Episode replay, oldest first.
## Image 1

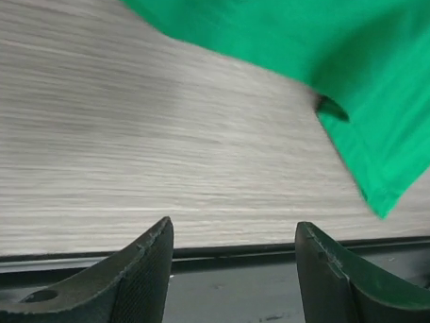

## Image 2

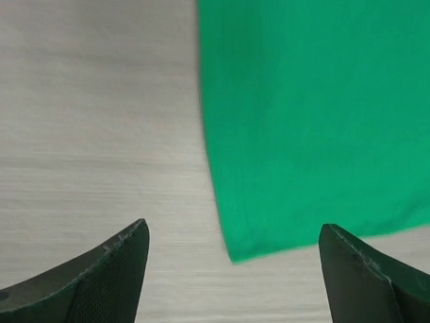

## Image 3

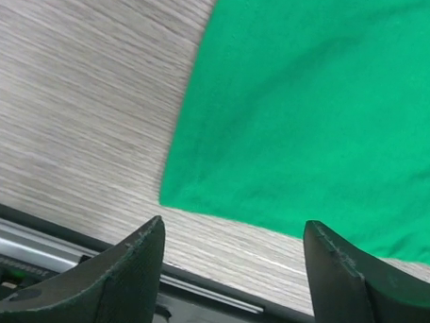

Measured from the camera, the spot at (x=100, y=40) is 198 mm away.
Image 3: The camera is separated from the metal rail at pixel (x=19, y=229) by 228 mm.
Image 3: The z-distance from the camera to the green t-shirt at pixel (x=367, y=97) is 218 mm.
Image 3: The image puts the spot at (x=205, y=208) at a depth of 231 mm.
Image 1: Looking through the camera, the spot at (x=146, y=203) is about 206 mm away.
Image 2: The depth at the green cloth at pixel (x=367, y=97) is 249 mm.
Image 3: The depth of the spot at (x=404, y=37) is 209 mm.
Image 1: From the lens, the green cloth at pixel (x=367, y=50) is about 210 mm away.
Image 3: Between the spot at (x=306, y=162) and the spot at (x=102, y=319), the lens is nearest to the spot at (x=102, y=319).
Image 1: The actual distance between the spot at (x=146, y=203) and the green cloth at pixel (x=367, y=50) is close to 153 mm.
